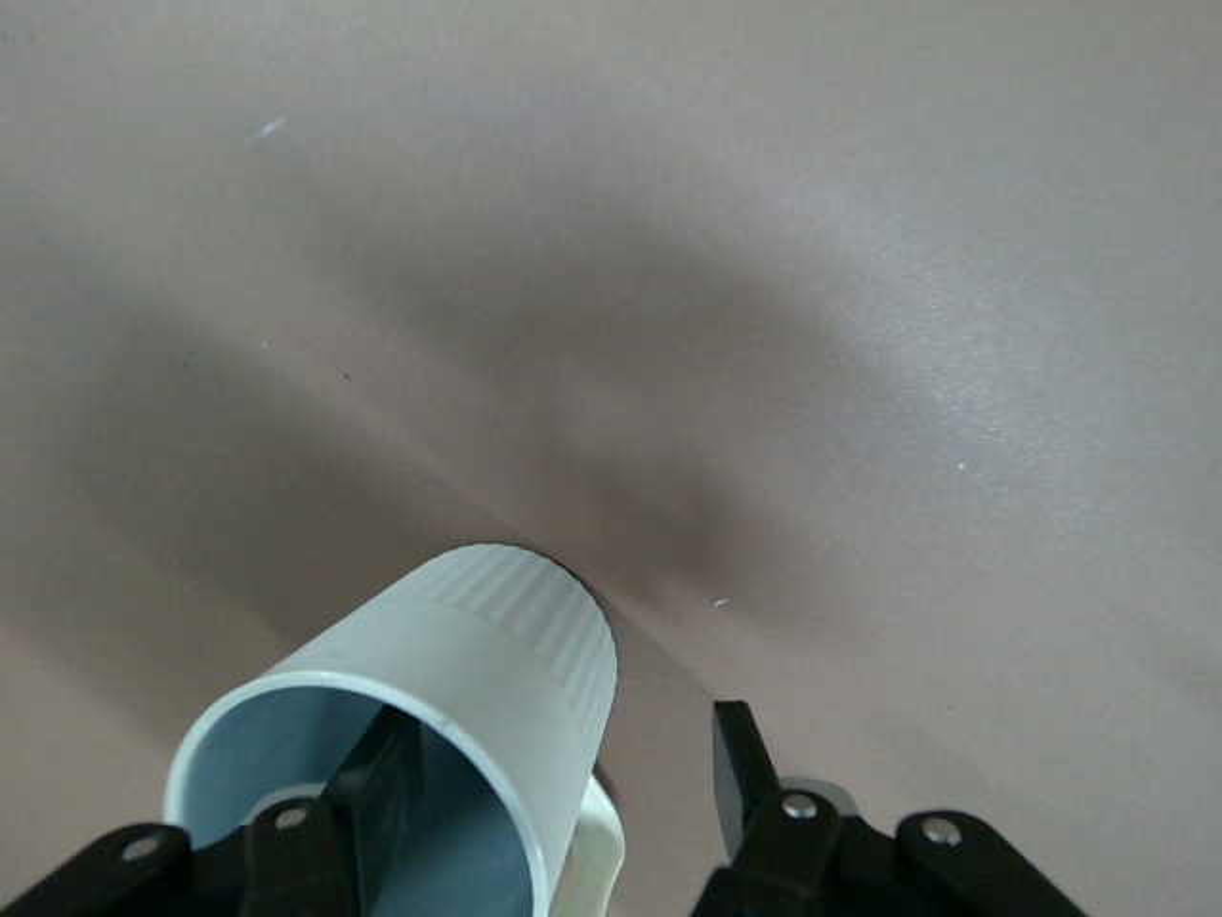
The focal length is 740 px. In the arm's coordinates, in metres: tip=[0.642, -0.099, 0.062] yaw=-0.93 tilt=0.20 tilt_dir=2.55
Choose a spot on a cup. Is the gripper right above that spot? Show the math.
Cup: at (485, 644)
Spot straight below the gripper: (567, 730)
Gap right in the picture ~ -0.018 m
Gap up in the picture ~ 0.020 m
Picture right, in the arm's axes = (cos(yaw), sin(yaw)) = (cos(-0.93), sin(-0.93)) = (0.598, -0.802)
Picture up, in the arm's axes = (-sin(yaw), cos(yaw)) = (0.802, 0.598)
Move = gap right * picture right + gap up * picture up = -0.018 * (0.598, -0.802) + 0.020 * (0.802, 0.598) = (0.005, 0.026) m
Goal = tip + move = (0.642, -0.099) + (0.005, 0.026) = (0.647, -0.073) m
Length of the move = sqrt(0.005**2 + 0.026**2) = 0.026 m
Lined up (within 0.02 m)? 0.026 >= 0.02, so no
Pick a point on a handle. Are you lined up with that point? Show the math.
Handle: at (596, 851)
Spot straight below the gripper: (567, 730)
Gap right in the picture ~ -0.007 m, after correcting for the viewing angle (in raw pixels, the point is right of the landing spot)
Gap up in the picture ~ -0.077 m
Picture right, in the arm's axes = (cos(yaw), sin(yaw)) = (cos(-0.93), sin(-0.93)) = (0.598, -0.802)
Picture up, in the arm's axes = (-sin(yaw), cos(yaw)) = (0.802, 0.598)
Move = gap right * picture right + gap up * picture up = -0.007 * (0.598, -0.802) + (-0.077) * (0.802, 0.598) = (-0.066, -0.040) m
Goal = tip + move = (0.642, -0.099) + (-0.066, -0.040) = (0.576, -0.139) m
Length of the move = sqrt((-0.066)**2 + (-0.040)**2) = 0.077 m
Lined up (within 0.02 m)? 0.077 >= 0.02, so no
